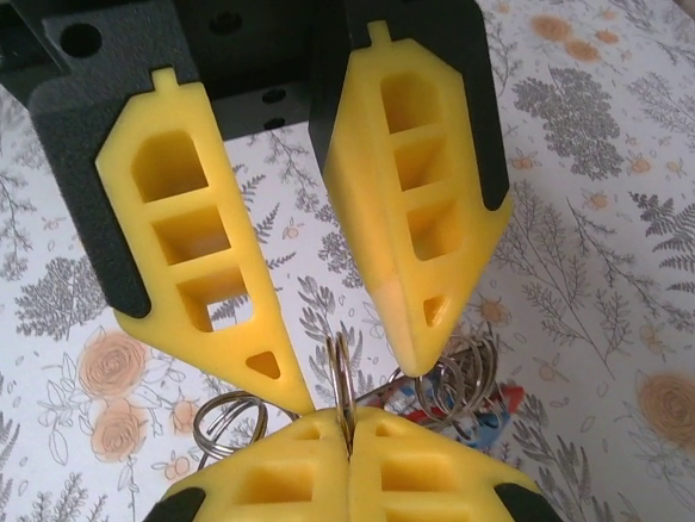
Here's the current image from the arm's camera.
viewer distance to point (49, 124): 7 centimetres
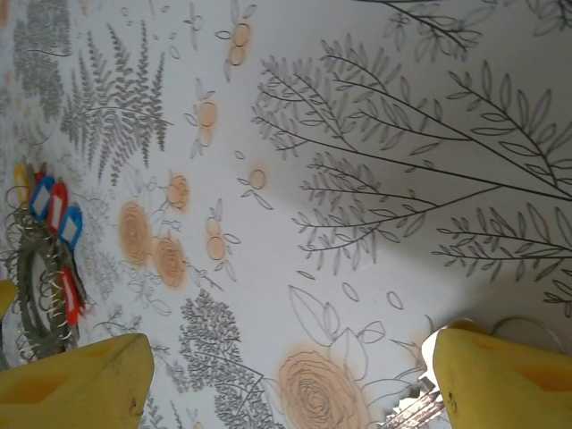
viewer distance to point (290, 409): 14 centimetres
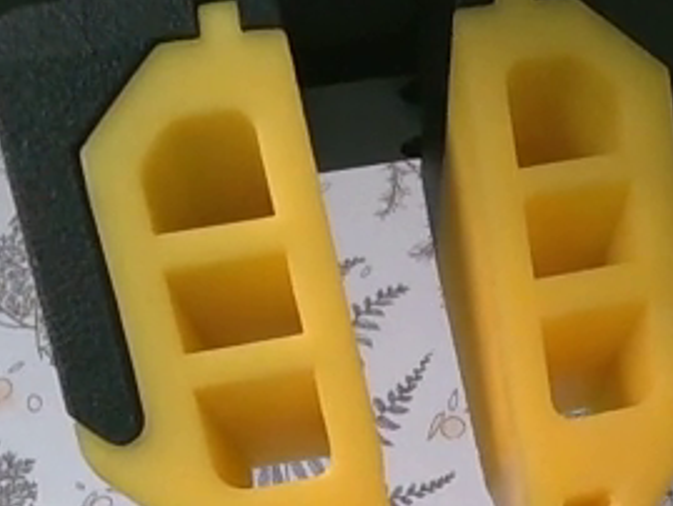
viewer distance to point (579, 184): 9 centimetres
